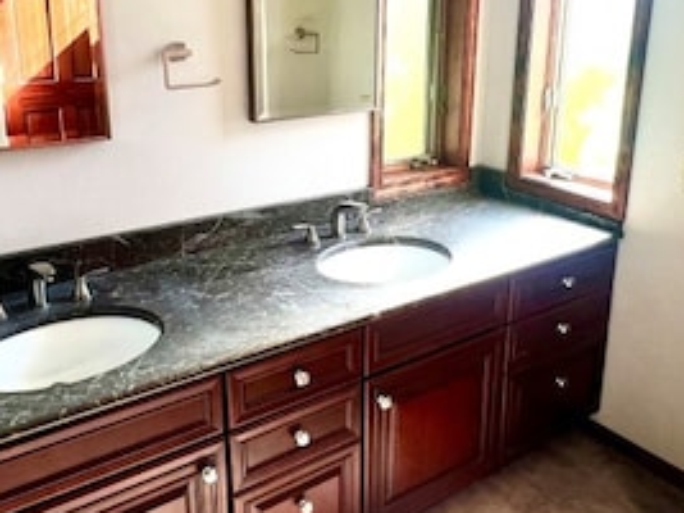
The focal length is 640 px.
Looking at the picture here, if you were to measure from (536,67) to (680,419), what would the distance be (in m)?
1.27

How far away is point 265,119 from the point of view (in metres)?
1.91

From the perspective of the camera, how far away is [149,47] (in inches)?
65.0

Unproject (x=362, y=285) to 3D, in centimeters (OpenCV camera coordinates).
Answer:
(5, 6, 178)

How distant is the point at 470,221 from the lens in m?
2.24

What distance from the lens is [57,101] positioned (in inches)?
60.8

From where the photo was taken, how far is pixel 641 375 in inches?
89.0

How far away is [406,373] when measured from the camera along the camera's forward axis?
1.79m

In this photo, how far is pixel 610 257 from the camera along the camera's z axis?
7.19 feet

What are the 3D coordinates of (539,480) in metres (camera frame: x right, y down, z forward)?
(0.66, 0.73, 2.27)

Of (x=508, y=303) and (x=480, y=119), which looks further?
(x=480, y=119)

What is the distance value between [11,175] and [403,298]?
1.05m

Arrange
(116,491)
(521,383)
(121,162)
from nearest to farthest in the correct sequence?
(116,491) < (121,162) < (521,383)

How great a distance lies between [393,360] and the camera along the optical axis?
1.75 m

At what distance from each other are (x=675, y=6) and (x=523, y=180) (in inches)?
30.9

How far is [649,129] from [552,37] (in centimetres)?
51

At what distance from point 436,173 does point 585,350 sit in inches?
32.3

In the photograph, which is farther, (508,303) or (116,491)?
(508,303)

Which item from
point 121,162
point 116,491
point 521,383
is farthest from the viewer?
point 521,383

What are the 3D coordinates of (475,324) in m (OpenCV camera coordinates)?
(0.38, 0.18, 1.90)

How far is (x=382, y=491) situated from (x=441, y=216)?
922 millimetres

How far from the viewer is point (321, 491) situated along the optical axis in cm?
175
